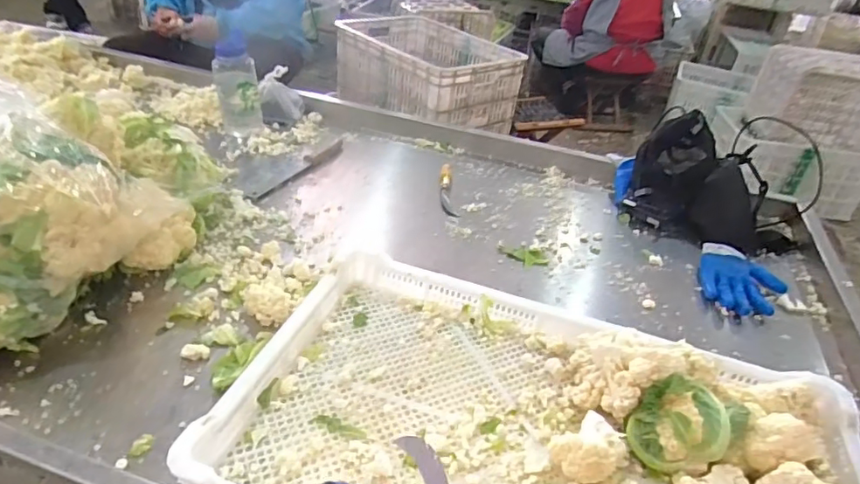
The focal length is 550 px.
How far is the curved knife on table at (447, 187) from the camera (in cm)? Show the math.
Opposite edges: (443, 165), (451, 217)
Physical size ≈ 11.0 cm
Size in the image = sqrt((451 - 443)^2 + (217 - 165)^2) = 53 px
Depth = focal length * physical size / size in the image = 550 * 11.0 / 53 = 114.2 cm
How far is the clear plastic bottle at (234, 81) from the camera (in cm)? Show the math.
Opposite edges: (227, 33), (246, 133)
Physical size ≈ 22.4 cm
Size in the image = sqrt((246 - 227)^2 + (133 - 33)^2) = 102 px
Depth = focal length * physical size / size in the image = 550 * 22.4 / 102 = 120.8 cm
